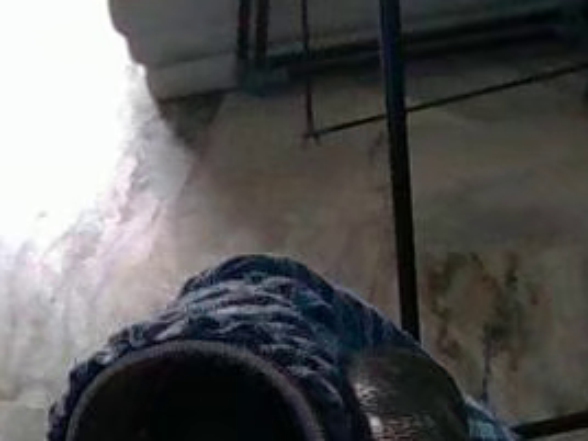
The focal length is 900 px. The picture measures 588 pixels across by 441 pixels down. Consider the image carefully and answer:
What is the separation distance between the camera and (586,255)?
1074 mm

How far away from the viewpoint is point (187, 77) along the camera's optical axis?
4.466 feet

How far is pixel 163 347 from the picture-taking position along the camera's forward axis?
0.070 meters

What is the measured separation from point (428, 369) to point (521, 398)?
2.846 feet

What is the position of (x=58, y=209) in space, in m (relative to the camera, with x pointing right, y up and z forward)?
(-0.314, 0.014, 1.179)

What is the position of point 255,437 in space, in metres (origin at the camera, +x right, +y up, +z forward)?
(-0.003, -0.016, 0.066)

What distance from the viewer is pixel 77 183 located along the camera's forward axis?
1222mm

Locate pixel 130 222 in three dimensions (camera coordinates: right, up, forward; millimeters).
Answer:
(-212, -4, 1154)

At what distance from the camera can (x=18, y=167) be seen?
1.254 meters

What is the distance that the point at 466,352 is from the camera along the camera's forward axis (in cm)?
95.9

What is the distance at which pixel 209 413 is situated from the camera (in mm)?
68

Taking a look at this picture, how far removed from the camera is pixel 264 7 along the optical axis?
1234mm

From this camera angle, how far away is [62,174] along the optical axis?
48.86 inches

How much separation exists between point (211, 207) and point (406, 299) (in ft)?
1.541
